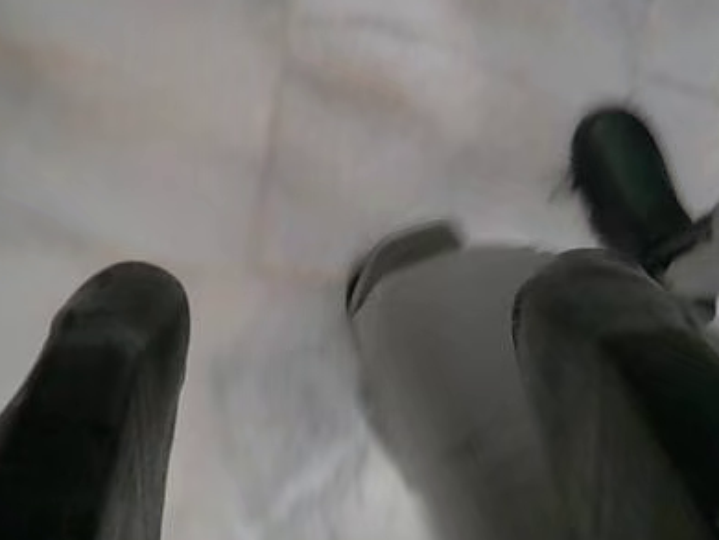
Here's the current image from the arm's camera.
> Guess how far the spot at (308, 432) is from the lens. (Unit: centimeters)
62.2 centimeters, roughly.
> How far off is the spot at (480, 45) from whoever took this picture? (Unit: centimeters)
About 58.7 centimeters from the camera.
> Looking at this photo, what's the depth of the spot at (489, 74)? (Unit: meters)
Somewhere near 0.592 meters.
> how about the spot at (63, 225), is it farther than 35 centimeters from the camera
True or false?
True.
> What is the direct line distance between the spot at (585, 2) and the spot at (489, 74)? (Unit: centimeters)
About 9.1 centimeters apart.
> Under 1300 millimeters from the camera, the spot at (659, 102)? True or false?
True.
